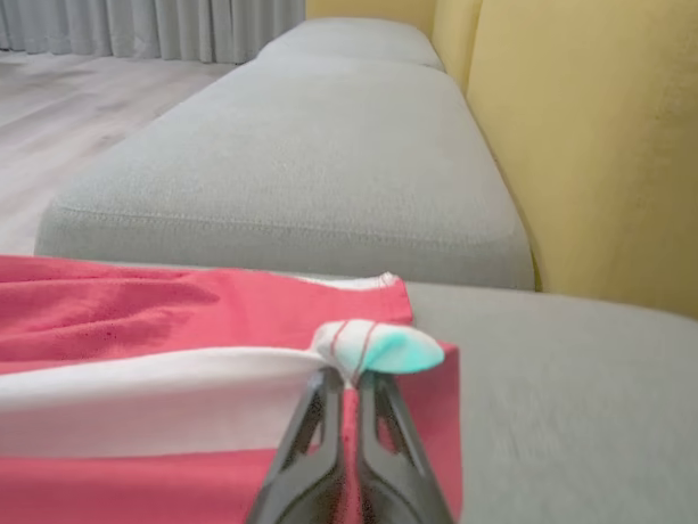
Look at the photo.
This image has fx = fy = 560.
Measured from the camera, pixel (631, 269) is 0.529 metres away.
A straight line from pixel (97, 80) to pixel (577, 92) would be 2.852 metres long.
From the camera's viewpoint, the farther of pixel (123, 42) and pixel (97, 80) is pixel (123, 42).
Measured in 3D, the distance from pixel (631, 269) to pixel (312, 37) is 1.662 metres.
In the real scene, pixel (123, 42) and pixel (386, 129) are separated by 3.261 metres, point to point.
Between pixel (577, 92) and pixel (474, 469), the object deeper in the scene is pixel (577, 92).
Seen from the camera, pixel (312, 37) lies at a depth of 1.966 metres.
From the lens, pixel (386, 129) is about 0.867 metres away.
